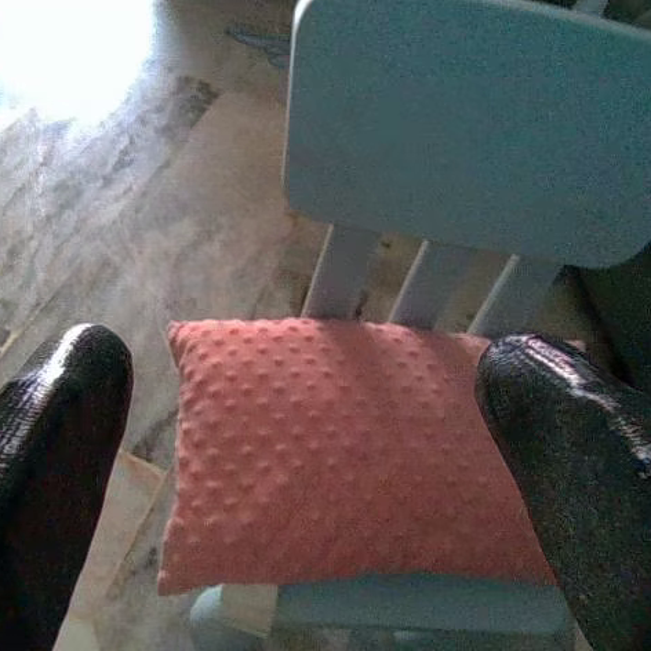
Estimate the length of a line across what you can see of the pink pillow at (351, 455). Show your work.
Real size ≈ 22.0 cm
Edge pixels: (348, 322), (355, 575)
Size in pixels = √((355 - 348)² + (575 - 322)²) = 253 px
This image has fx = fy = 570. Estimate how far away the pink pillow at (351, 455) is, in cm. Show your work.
Depth = focal length · real size / size in pixels = 570 · 22.0 / 253 = 49.6 cm
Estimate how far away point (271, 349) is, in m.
0.516
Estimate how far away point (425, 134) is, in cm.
42.0
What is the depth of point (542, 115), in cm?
41.1
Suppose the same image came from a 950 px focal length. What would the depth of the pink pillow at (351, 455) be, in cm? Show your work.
Depth = focal length · real size / size in pixels = 950 · 22.0 / 253 = 82.6 cm
